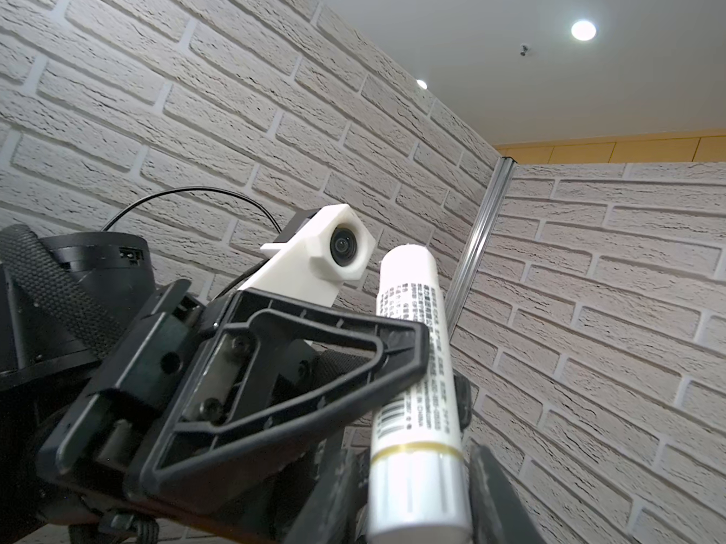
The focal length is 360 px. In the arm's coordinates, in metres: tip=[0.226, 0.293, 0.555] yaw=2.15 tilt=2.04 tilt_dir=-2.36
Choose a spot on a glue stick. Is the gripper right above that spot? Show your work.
Glue stick: pixel (420, 521)
Where the gripper would land: (417, 469)
Error right in the image ≈ 0.002 m
Error up in the image ≈ -0.014 m
Image right, in the arm's axes = (cos(yaw), sin(yaw)) = (cos(2.15), sin(2.15)) = (-0.547, 0.837)
Image up, in the arm's axes = (-sin(yaw), cos(yaw)) = (-0.837, -0.547)
Move = error right × image right + error up × image up = 0.002 × (-0.547, 0.837) + (-0.014) × (-0.837, -0.547) = (0.011, 0.009) m
Target = tip + move = (0.226, 0.293) + (0.011, 0.009) = (0.237, 0.302) m
Length of the move = √(0.011² + 0.009²) = 0.014 m
Lined up (within 0.02 m)? 0.014 < 0.02, so yes
